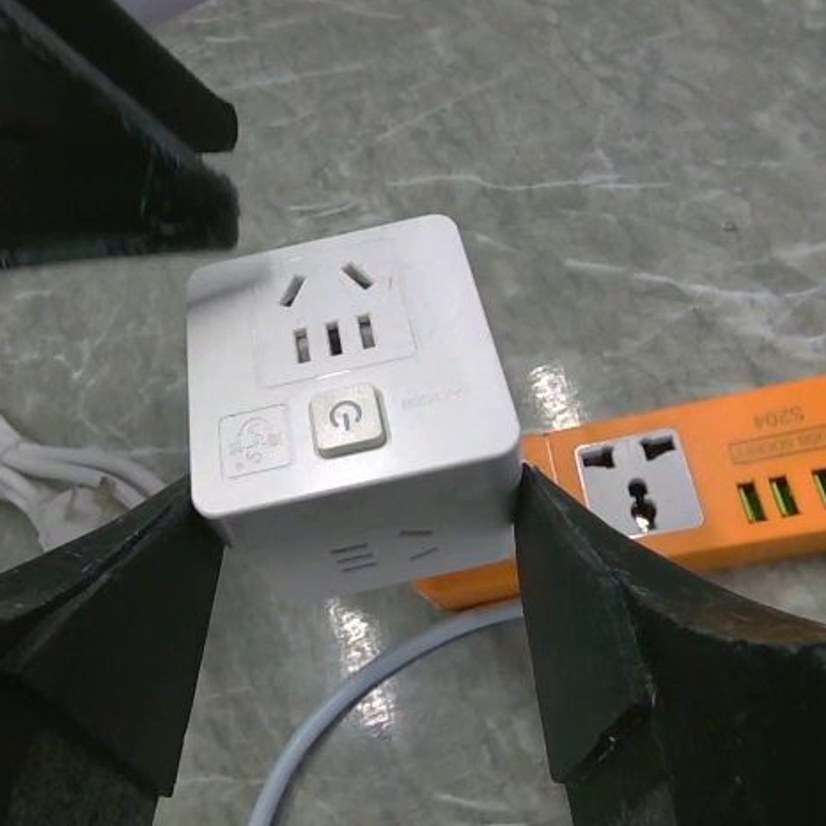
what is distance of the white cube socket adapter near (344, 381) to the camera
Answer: approx. 0.128 m
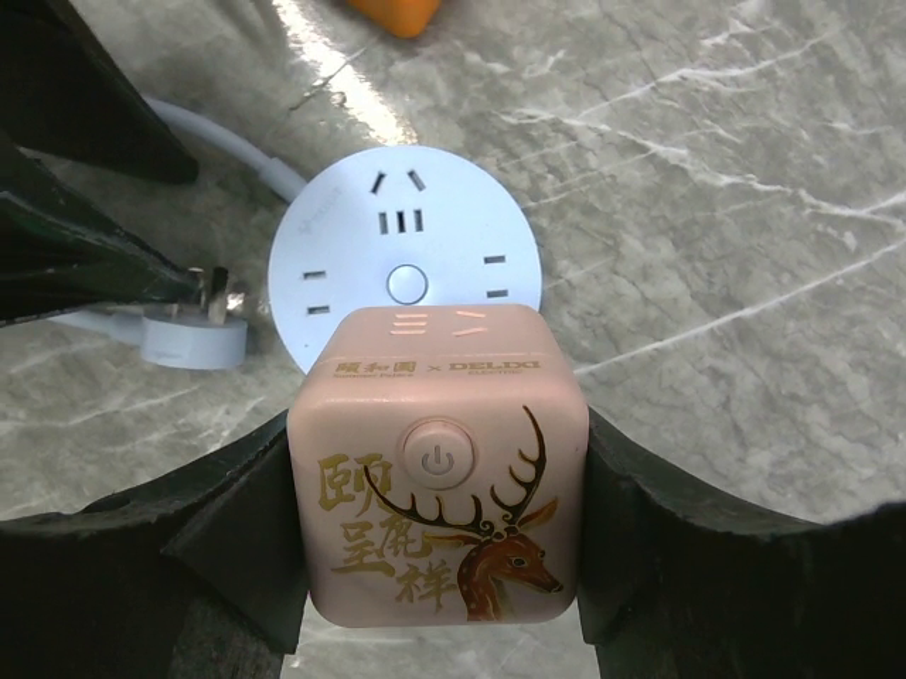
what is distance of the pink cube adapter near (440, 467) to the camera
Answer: approx. 0.101 m
